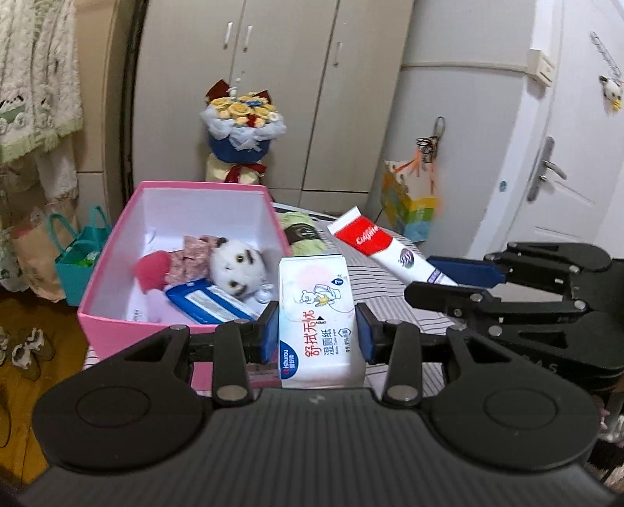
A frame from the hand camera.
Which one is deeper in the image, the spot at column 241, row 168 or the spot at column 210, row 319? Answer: The spot at column 241, row 168.
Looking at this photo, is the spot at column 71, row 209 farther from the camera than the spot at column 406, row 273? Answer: Yes.
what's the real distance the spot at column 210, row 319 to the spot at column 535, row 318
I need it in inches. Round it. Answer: 11 inches.
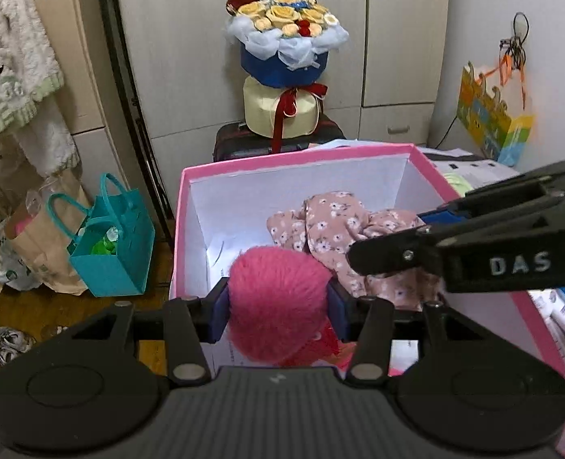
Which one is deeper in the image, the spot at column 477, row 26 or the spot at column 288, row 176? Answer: The spot at column 477, row 26.
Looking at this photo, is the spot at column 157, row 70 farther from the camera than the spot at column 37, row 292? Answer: No.
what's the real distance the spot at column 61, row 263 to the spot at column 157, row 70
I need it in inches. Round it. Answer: 25 inches.
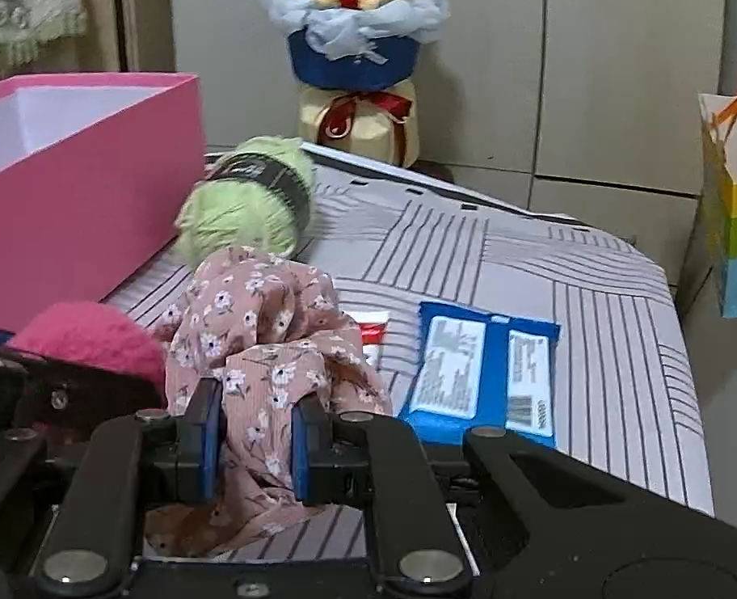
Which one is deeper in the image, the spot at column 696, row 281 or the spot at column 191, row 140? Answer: The spot at column 696, row 281.
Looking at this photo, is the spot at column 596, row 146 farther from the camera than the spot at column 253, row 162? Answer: Yes.
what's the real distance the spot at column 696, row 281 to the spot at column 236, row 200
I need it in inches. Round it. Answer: 42 inches.
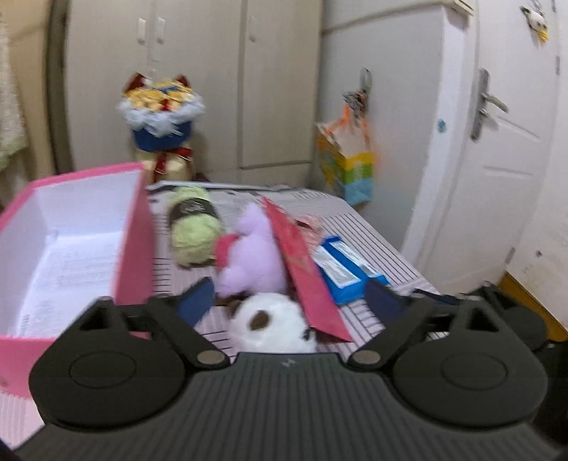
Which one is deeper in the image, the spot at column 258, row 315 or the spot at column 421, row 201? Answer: The spot at column 421, row 201.
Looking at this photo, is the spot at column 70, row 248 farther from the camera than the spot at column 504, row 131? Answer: No.
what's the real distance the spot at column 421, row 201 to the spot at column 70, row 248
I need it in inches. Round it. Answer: 32 inches.
